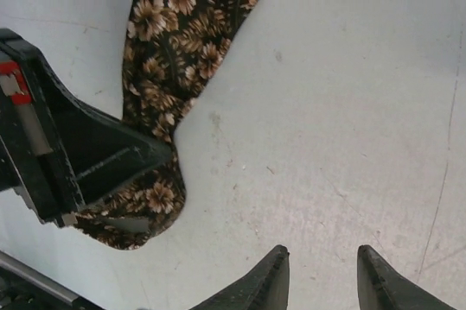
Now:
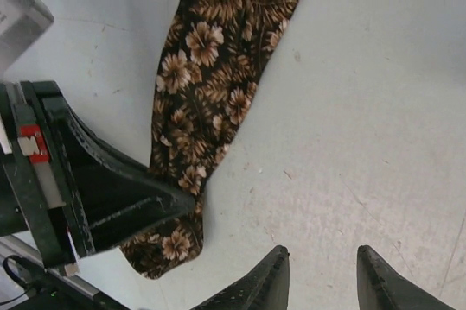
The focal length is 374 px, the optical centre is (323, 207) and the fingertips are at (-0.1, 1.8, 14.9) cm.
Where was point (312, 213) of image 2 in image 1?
[294, 207]
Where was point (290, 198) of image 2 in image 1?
[273, 193]
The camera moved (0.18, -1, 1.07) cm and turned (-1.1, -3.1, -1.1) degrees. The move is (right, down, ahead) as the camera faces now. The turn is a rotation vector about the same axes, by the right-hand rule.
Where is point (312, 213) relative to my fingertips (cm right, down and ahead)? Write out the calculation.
Match in image 1: (294, 207)
Lens distortion: small
Without the rotation = (294, 207) rotated by (1.1, 3.1, 1.1) degrees = (314, 199)
Parallax in y = 199 - 213 = -14 px
Pixels from centre = 199 - 207 = -8 px
Depth = (focal length · move down - pixels from centre · move ahead) / parallax = (374 · (-1) - (-8) · 1.07) / (-14) = (-374 - (-8.56)) / (-14) = -365.44 / (-14) = 26.1 cm
Right of the camera = (x - centre x) · depth / focal length = (312 - 323) · 26.1 / 374 = -0.8 cm
Down from the camera = (y - centre y) · depth / focal length = (213 - 207) · 26.1 / 374 = 0.4 cm
Offset = (right, down, depth) - fingertips = (-0.8, 0.4, 26.1) - (-0.1, 1.8, 14.9) = (-0.7, -1.4, 11.2) cm
Between the fingers? no
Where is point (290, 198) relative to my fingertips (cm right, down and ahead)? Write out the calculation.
Match in image 1: (273, 193)
Lens distortion: small
Without the rotation = (273, 193) rotated by (1.1, 3.1, 1.1) degrees = (294, 185)
Parallax in y = 185 - 198 = -13 px
Pixels from centre = 185 - 207 = -22 px
Depth = (focal length · move down - pixels from centre · move ahead) / parallax = (374 · (-1) - (-22) · 1.07) / (-13) = (-374 - (-23.54)) / (-13) = -350.46 / (-13) = 27.0 cm
Right of the camera = (x - centre x) · depth / focal length = (290 - 323) · 27.0 / 374 = -2.4 cm
Down from the camera = (y - centre y) · depth / focal length = (198 - 207) · 27.0 / 374 = -0.6 cm
Offset = (right, down, depth) - fingertips = (-2.4, -0.6, 27.0) - (-0.1, 1.8, 14.9) = (-2.3, -2.4, 12.1) cm
Between the fingers? no
